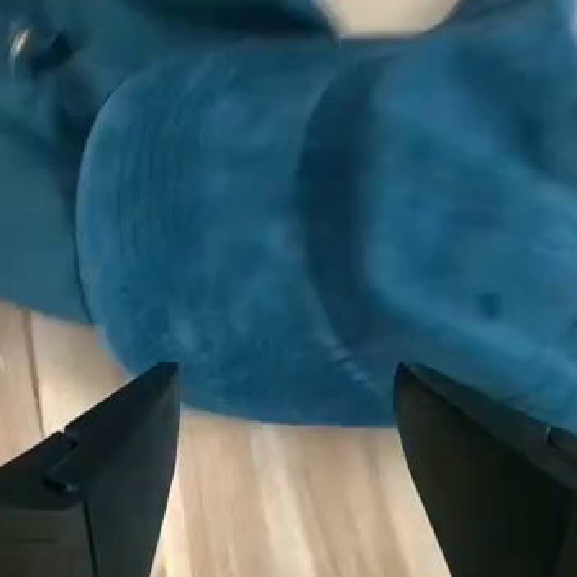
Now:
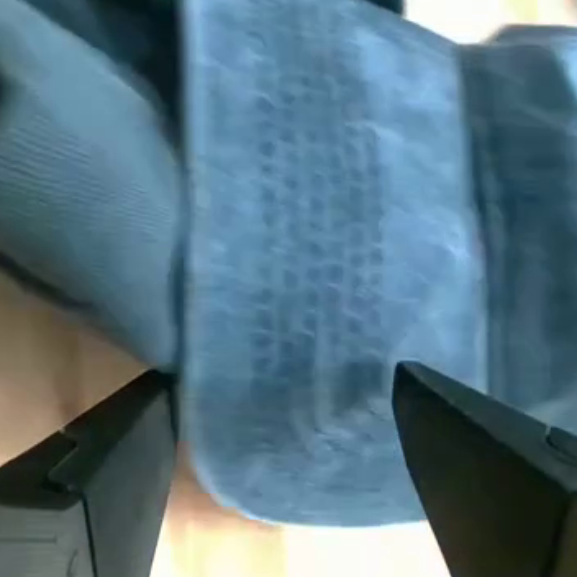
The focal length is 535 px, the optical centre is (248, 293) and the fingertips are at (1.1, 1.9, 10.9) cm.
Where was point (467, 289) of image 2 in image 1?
[290, 267]
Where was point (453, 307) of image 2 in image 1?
[277, 280]
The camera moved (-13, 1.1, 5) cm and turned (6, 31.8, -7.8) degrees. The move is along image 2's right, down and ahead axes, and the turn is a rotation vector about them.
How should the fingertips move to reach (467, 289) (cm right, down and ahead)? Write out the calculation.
Same point in image 1: (290, 267)
Lens distortion: small
Corrected for the turn = (290, 267) rotated by (-6, -31.8, 7.8) degrees = (-28, 309)
Parallax in x = -28 - 467 = -495 px
Pixels from centre = -28 - 248 = -276 px
Depth = (focal length * move right - pixels from centre * move ahead) / parallax = (535 * (-13) - (-276) * 5) / (-495) = (-6955 - (-1380)) / (-495) = -5575 / (-495) = 11.3 cm
Right of the camera = (x - centre x) * depth / focal length = (467 - 248) * 11.3 / 535 = 4.6 cm
Down from the camera = (y - centre y) * depth / focal length = (289 - 293) * 11.3 / 535 = -0.1 cm
From the fingertips = (right, down, depth) - fingertips = (4.6, -0.1, 11.3) - (1.1, 1.9, 10.9) = (3.5, -2.0, 0.4) cm
Is that point where the fingertips would close? maybe
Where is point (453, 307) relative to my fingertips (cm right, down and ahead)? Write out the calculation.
Same point in image 1: (277, 280)
Lens distortion: small
Corrected for the turn = (277, 280) rotated by (-6, -31.8, 7.8) degrees = (-47, 322)
Parallax in x = -47 - 453 = -500 px
Pixels from centre = -47 - 248 = -295 px
Depth = (focal length * move right - pixels from centre * move ahead) / parallax = (535 * (-13) - (-295) * 5) / (-500) = (-6955 - (-1475)) / (-500) = -5480 / (-500) = 11.0 cm
Right of the camera = (x - centre x) * depth / focal length = (453 - 248) * 11.0 / 535 = 4.2 cm
Down from the camera = (y - centre y) * depth / focal length = (307 - 293) * 11.0 / 535 = 0.3 cm
From the fingertips = (right, down, depth) - fingertips = (4.2, 0.3, 11.0) - (1.1, 1.9, 10.9) = (3.1, -1.6, 0.1) cm
Is that point where the fingertips would close? maybe
